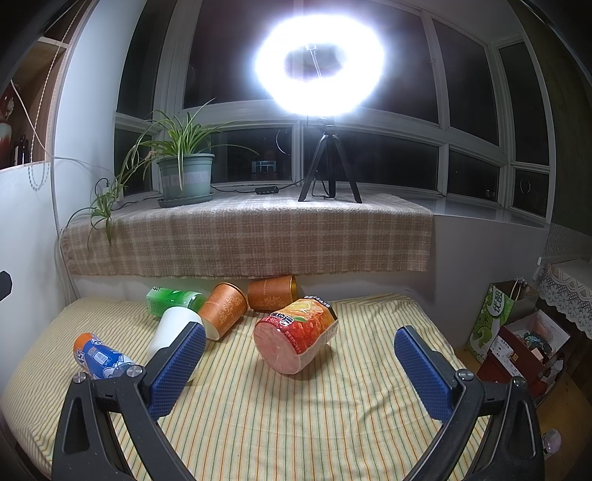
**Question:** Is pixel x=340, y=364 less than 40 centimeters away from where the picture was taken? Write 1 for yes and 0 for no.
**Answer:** 1

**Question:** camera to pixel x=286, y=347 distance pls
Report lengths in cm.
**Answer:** 25.2 centimeters

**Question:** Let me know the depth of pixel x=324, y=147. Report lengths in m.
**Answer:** 0.444 meters

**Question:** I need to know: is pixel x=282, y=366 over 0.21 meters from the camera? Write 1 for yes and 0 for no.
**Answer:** 1

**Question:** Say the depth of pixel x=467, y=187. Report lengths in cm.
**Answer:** 115.6 centimeters

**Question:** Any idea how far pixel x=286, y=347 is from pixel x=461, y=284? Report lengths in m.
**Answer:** 0.499 meters

